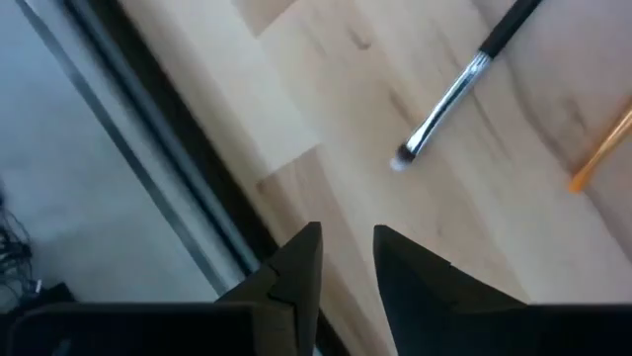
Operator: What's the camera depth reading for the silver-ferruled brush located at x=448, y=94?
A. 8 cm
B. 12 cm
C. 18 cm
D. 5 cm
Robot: B
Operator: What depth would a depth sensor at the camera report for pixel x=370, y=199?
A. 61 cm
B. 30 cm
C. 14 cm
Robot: C
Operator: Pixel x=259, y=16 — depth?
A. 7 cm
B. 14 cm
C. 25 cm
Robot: B
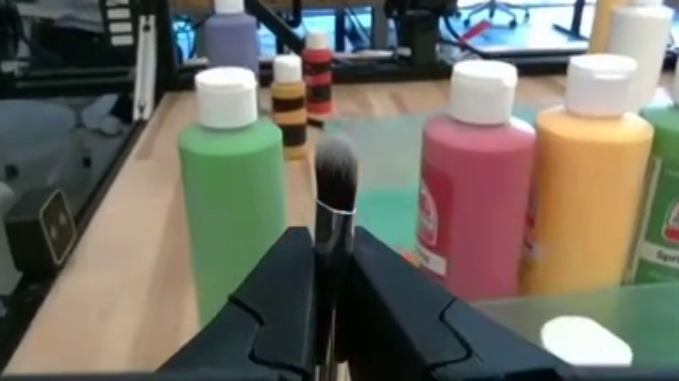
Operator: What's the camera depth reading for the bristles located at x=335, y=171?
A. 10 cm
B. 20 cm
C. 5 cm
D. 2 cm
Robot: A
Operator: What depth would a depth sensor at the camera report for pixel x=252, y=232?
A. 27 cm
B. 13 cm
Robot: A
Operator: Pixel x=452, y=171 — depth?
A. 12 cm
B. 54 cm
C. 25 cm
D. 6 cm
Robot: C
